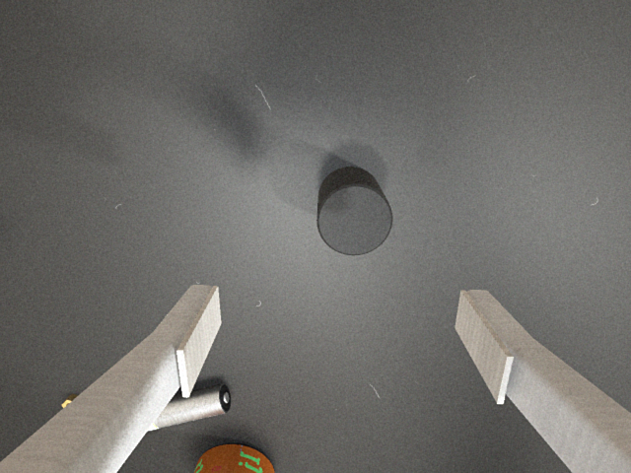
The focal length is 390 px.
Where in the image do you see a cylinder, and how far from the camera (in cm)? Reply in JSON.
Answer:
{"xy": [353, 212], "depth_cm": 19.7}

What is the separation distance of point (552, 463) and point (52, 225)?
42.2 centimetres

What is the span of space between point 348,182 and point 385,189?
5.1cm

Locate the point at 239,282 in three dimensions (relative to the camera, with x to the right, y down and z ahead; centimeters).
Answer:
(-5.2, 3.1, 26.6)

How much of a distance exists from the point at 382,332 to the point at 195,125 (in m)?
0.185

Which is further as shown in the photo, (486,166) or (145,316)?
(145,316)

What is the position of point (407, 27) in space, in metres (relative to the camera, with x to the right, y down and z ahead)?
(0.049, -0.112, 0.207)

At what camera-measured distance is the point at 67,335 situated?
0.934ft

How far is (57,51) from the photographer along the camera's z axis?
21.5 centimetres

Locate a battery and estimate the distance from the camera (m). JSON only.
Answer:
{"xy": [194, 406], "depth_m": 0.282}

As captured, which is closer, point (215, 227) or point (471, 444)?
point (215, 227)

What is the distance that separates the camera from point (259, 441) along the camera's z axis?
12.57 inches

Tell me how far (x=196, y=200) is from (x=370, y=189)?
11.5 centimetres

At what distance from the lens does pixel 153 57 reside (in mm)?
215

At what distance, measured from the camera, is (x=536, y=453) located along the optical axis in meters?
0.317

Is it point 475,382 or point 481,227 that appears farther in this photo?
point 475,382

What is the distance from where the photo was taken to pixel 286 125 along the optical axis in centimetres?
22.7

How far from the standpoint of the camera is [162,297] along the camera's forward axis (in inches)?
10.67

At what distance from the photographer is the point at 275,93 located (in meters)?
0.221
